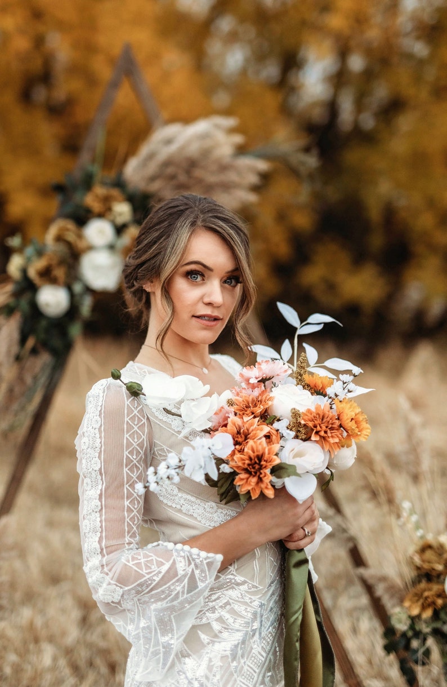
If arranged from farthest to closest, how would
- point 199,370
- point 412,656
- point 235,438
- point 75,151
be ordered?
point 75,151
point 412,656
point 199,370
point 235,438

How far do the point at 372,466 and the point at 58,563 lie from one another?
1.92m

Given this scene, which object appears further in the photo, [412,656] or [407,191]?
[407,191]

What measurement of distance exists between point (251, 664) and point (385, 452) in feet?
11.7

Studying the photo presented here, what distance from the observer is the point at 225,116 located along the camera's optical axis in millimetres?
6699

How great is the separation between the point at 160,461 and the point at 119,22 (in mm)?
5659

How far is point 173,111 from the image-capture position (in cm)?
625

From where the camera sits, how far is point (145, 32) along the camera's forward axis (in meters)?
5.85

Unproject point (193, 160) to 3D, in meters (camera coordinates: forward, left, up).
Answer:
(2.94, 0.15, 0.90)

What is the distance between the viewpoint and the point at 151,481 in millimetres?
1135

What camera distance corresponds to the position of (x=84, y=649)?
2686 millimetres

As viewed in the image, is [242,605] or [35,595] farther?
[35,595]

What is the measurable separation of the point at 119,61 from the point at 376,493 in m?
2.50

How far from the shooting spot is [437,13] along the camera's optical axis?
7199 mm

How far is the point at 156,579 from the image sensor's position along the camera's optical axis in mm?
1236

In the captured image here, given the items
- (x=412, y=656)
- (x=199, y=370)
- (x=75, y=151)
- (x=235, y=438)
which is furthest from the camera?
(x=75, y=151)

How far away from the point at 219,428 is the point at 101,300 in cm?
748

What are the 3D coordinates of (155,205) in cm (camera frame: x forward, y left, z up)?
(173, 20, 40)

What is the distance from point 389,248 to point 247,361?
781 cm

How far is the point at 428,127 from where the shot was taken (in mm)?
7109

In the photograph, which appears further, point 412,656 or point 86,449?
point 412,656

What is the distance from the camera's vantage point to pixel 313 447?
1.23 metres

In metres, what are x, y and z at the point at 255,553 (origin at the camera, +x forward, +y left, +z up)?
(1.43, -0.08, -0.50)
